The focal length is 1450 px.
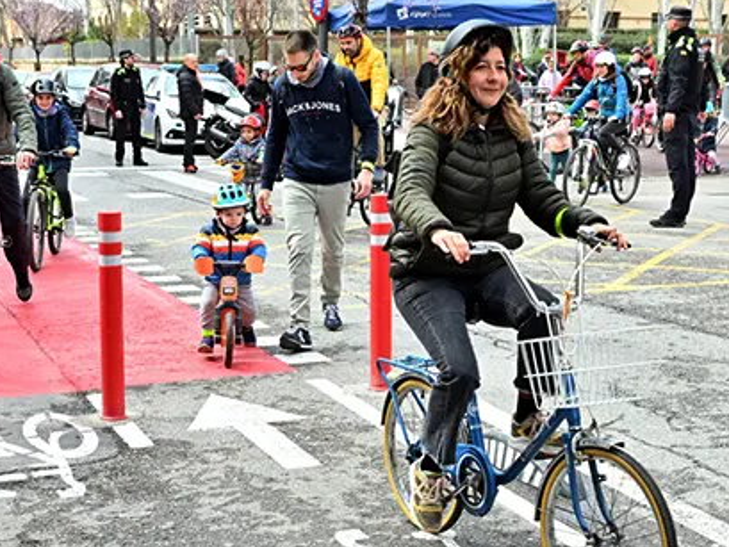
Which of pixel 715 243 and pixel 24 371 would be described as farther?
pixel 715 243

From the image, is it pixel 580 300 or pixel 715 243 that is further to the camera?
pixel 715 243

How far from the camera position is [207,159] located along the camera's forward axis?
87.9 ft

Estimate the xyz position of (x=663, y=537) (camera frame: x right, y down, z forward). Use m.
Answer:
(0.91, 0.80, 4.42)

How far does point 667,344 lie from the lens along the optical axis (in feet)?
31.2

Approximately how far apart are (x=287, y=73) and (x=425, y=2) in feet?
58.1

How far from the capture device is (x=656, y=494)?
443cm

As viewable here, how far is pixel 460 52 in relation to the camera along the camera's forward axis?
16.9ft

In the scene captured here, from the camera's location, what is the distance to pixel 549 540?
4.95m

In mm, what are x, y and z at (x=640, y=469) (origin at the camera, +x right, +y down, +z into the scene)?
(841, 598, 4447)

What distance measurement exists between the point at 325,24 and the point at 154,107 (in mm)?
4619

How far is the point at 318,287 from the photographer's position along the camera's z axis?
1211 cm

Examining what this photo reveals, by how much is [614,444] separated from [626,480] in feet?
0.38

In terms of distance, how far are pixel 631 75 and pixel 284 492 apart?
22.4 m

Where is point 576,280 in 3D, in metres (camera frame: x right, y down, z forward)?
(0.67, 0.02, 4.60)

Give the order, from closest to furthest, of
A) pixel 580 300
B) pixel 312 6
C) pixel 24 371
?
pixel 580 300 < pixel 24 371 < pixel 312 6

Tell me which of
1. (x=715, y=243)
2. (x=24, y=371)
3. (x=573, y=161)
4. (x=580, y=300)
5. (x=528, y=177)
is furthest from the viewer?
(x=573, y=161)

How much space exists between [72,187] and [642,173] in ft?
29.4

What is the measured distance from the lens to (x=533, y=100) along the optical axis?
30514 millimetres

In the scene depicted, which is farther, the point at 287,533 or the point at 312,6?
the point at 312,6

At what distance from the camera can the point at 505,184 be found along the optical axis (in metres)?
5.27

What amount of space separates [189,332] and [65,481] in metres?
3.61

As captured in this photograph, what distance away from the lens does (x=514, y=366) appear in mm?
8938
